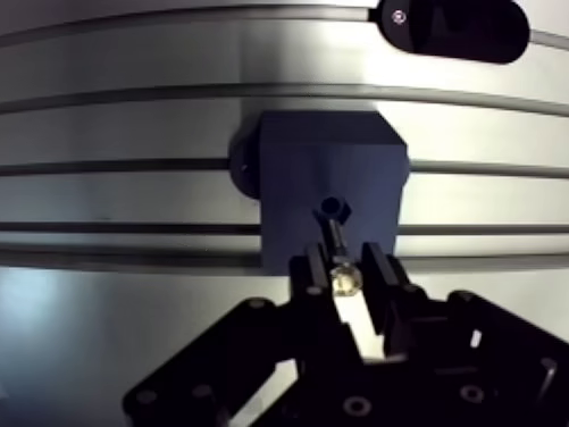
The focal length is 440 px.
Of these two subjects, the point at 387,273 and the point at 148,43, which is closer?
the point at 387,273

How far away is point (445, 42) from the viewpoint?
0.22 meters

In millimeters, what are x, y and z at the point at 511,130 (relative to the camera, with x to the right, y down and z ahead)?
(162, -60, 277)

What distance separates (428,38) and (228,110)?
13.2cm

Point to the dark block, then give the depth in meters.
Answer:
(320,159), 0.215 meters

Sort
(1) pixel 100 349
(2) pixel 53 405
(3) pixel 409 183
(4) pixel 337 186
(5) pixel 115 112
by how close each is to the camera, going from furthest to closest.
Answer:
1. (2) pixel 53 405
2. (1) pixel 100 349
3. (3) pixel 409 183
4. (5) pixel 115 112
5. (4) pixel 337 186

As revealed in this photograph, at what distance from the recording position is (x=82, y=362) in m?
0.36

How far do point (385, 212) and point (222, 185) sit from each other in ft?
0.39

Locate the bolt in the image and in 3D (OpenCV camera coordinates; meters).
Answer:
(337, 244), at (0.023, 0.013, 0.188)

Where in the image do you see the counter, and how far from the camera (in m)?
[70, 136], 0.277 m

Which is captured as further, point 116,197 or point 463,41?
point 116,197

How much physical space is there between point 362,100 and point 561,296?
257 millimetres

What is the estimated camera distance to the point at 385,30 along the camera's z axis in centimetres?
24.0

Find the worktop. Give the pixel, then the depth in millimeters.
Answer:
[105, 148], 282 millimeters

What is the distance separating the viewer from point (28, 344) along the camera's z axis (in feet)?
1.16

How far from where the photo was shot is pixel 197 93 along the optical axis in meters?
0.27

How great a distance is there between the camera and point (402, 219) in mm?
308

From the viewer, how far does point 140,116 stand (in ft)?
0.89

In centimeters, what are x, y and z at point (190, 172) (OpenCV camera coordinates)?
(-6.4, -2.8, 29.1)

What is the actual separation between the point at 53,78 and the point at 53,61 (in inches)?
0.47

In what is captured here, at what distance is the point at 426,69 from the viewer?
0.26m
